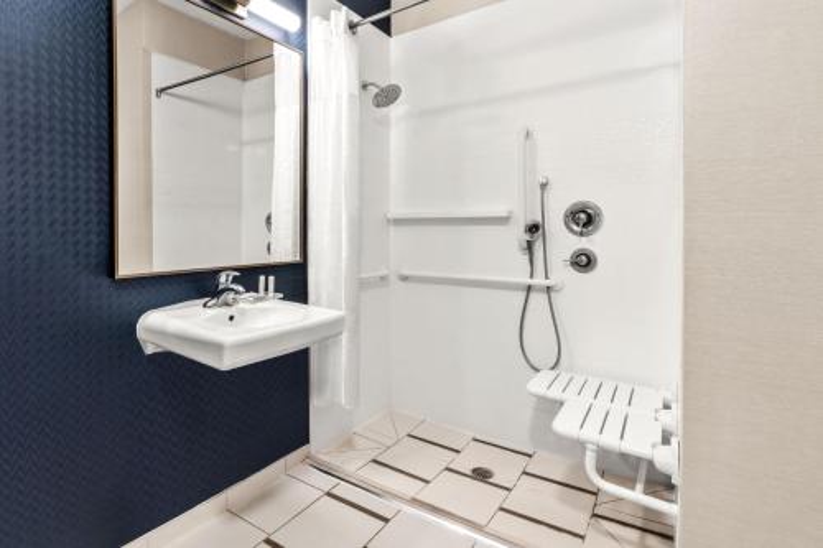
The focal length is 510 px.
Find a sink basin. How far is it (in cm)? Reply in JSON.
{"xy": [236, 331], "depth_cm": 143.7}
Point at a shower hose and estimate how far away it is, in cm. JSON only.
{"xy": [548, 292], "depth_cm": 216.2}
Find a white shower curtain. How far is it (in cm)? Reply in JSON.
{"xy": [334, 204], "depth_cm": 205.7}
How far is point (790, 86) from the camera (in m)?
0.873
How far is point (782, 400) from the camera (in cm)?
89.1
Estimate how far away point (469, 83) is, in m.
2.314
